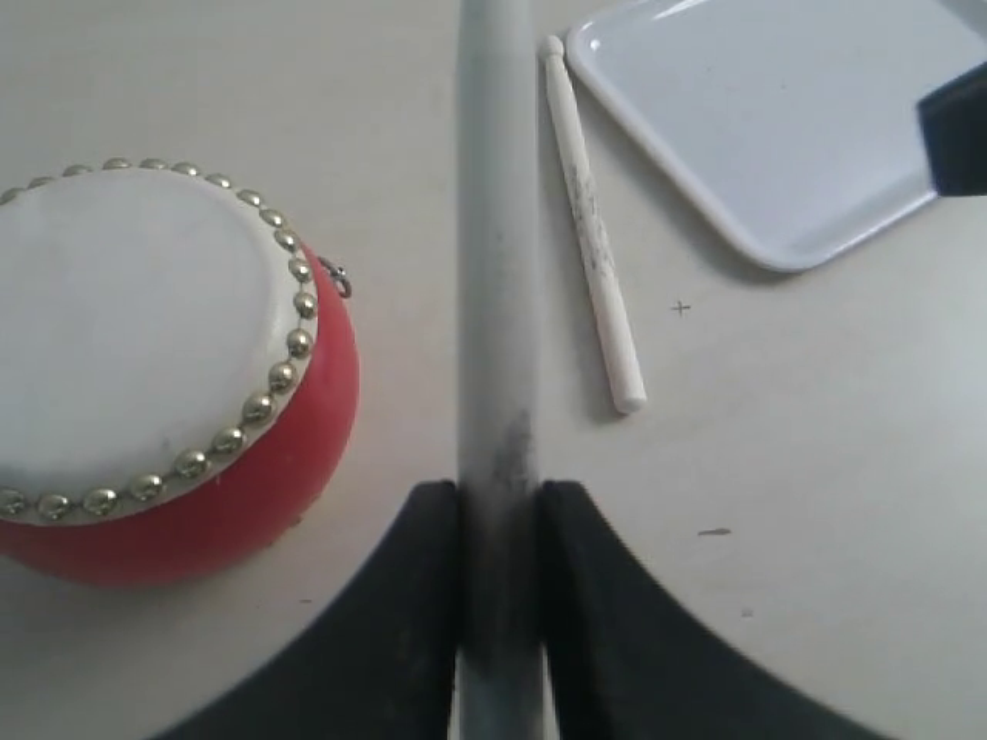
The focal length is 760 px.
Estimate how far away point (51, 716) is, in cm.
26.7
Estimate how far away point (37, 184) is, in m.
0.25
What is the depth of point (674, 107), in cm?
42.4
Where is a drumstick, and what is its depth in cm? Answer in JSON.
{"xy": [628, 393], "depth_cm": 33.5}
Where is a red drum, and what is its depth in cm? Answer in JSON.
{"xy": [179, 373], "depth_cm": 21.7}
